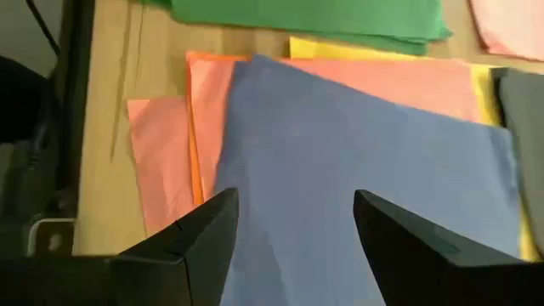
### Tell the distance of the fingers tips to the yellow sheet at (307, 49).
Approx. 18.3 cm

### Tell the distance of the fingers tips to the pink paper sheet at (508, 18).
Approx. 42.7 cm

### Tell the distance of the fingers tips to the blue sheet at (324, 141).
Approx. 13.3 cm

